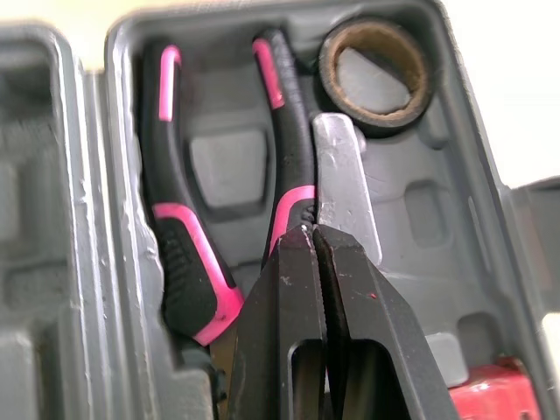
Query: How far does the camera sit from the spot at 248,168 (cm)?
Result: 11.9 cm
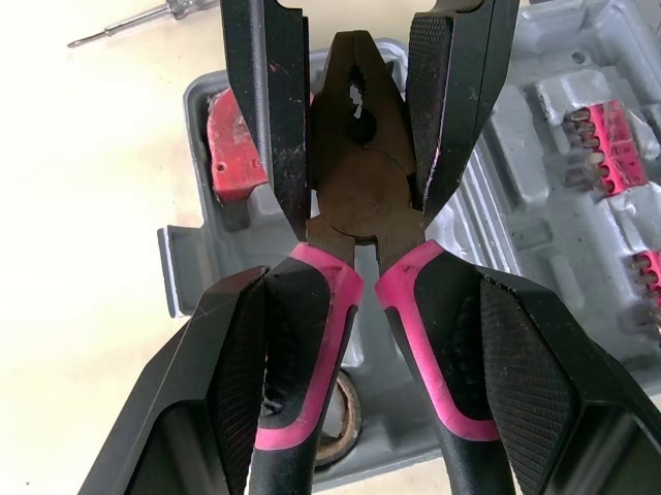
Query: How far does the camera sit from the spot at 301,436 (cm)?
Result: 7.9 cm
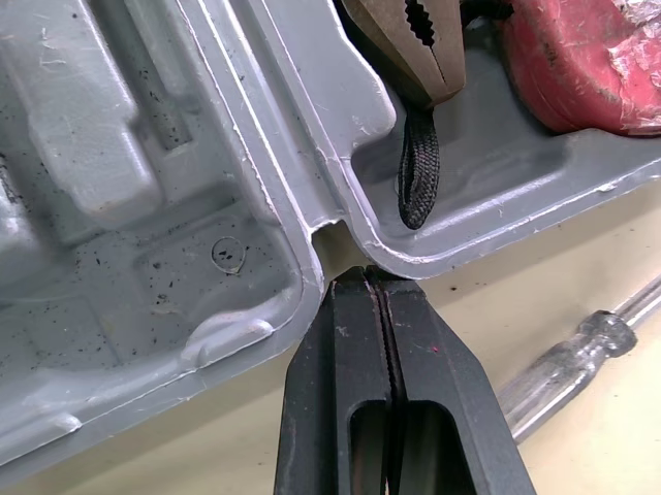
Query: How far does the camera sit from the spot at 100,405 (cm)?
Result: 8.3 cm
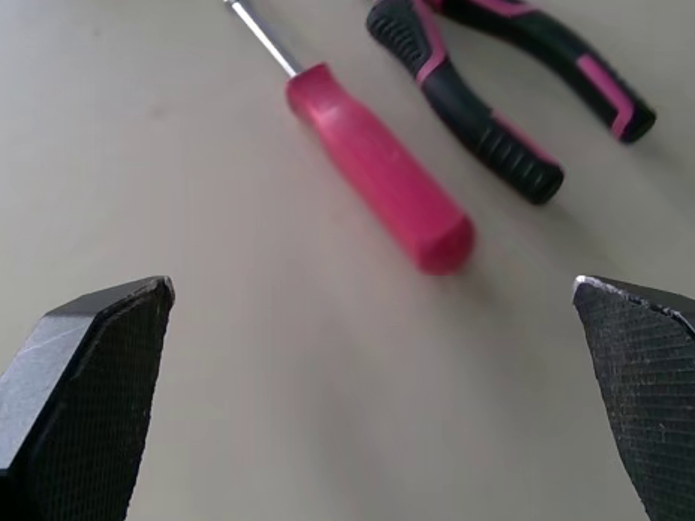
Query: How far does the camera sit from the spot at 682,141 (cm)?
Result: 19.2 cm
